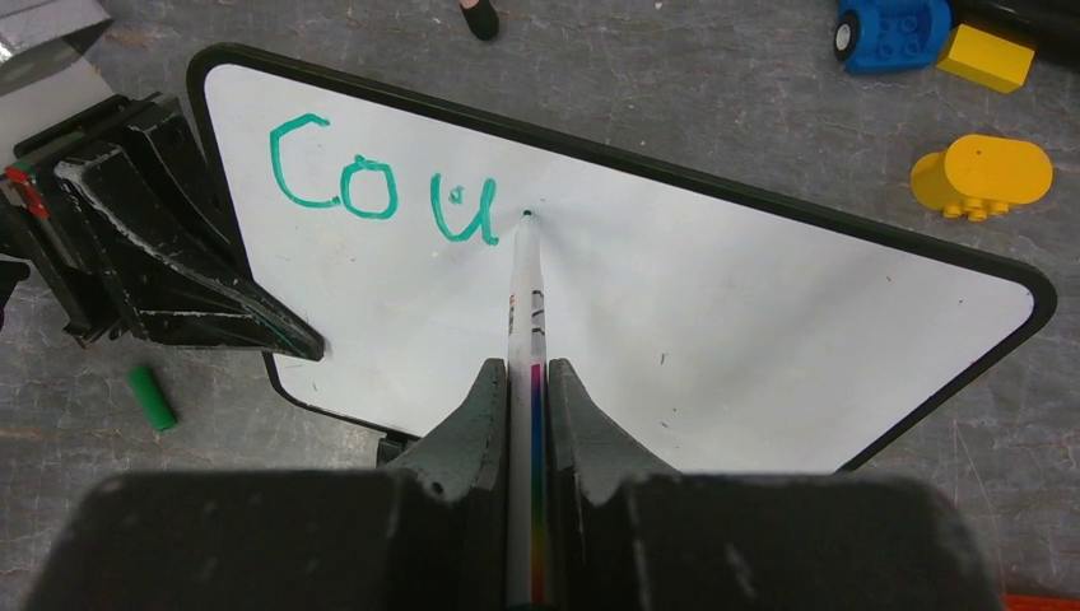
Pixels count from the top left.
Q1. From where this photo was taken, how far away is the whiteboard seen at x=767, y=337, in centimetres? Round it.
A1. roughly 21 centimetres

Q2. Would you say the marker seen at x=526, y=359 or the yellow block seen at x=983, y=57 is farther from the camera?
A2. the yellow block

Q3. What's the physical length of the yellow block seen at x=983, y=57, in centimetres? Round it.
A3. roughly 5 centimetres

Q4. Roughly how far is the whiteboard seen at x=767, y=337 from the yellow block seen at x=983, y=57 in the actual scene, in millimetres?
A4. roughly 299 millimetres

